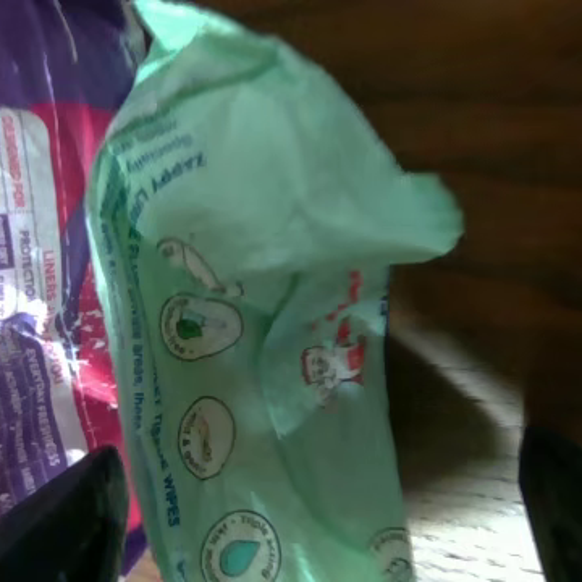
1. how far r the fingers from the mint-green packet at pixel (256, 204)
54mm
